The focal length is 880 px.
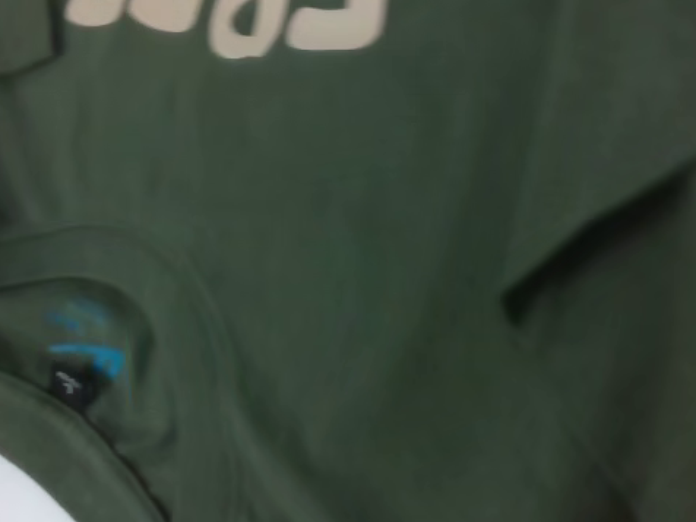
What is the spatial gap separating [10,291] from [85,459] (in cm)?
7.8

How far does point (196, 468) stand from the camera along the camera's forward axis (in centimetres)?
27.8

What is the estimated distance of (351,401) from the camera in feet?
0.81

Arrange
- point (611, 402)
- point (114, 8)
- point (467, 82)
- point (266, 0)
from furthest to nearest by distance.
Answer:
point (114, 8) → point (266, 0) → point (467, 82) → point (611, 402)

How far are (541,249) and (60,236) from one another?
196mm

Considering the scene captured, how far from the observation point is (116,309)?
312 mm

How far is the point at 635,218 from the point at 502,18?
0.220 feet

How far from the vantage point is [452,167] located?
240 millimetres

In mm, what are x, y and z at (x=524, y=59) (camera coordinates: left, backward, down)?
(-45, -232, -52)

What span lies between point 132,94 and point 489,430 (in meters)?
0.18

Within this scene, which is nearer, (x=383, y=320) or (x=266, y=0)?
(x=383, y=320)

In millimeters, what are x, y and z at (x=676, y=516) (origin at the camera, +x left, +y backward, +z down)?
(-71, -194, 55)

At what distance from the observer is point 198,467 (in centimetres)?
27.8

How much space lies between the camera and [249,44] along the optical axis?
291 mm

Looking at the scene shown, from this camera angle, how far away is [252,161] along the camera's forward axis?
283mm

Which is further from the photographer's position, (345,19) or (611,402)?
(345,19)

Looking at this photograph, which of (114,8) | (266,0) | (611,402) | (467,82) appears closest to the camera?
(611,402)

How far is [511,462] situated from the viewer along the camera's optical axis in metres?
0.22

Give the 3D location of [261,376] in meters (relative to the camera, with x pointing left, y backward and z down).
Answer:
(0.026, -0.267, 0.035)

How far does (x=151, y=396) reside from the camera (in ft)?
0.97

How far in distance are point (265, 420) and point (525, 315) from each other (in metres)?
0.09

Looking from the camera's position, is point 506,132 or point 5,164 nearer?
point 506,132
